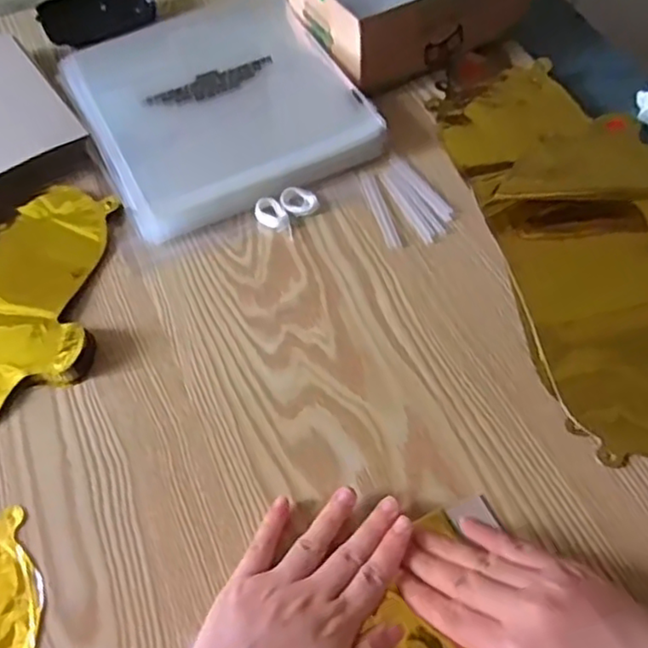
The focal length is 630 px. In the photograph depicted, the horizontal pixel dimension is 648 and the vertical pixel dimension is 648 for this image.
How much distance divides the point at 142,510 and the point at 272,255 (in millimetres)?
216

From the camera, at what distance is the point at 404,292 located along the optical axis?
47.7 centimetres

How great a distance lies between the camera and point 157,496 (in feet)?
1.276

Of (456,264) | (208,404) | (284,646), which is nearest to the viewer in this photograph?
(284,646)

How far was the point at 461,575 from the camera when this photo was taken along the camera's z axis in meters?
0.336

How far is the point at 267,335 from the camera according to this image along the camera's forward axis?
0.455 meters

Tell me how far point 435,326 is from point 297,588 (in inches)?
8.35

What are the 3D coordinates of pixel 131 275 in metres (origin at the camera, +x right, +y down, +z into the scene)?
(-0.149, -0.036, 0.494)

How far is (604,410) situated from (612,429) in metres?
0.013

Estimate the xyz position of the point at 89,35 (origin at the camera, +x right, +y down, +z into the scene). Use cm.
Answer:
(-24.0, -29.0, 67.8)

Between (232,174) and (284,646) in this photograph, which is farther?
(232,174)

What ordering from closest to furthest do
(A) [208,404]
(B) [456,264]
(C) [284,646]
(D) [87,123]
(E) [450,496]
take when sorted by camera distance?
(C) [284,646] → (E) [450,496] → (A) [208,404] → (B) [456,264] → (D) [87,123]

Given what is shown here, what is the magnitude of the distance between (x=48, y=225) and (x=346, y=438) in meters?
0.301

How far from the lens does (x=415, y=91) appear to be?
0.607 meters

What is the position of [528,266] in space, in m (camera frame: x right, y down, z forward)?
(0.155, -0.042, 0.494)

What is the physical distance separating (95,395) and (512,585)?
293 millimetres

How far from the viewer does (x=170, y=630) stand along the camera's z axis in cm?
34.4

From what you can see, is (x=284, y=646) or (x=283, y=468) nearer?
(x=284, y=646)

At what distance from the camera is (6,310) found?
466 mm

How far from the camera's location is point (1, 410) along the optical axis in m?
0.424

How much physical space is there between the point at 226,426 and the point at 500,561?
191mm

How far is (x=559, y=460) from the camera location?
1.305 feet

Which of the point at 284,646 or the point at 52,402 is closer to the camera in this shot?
the point at 284,646
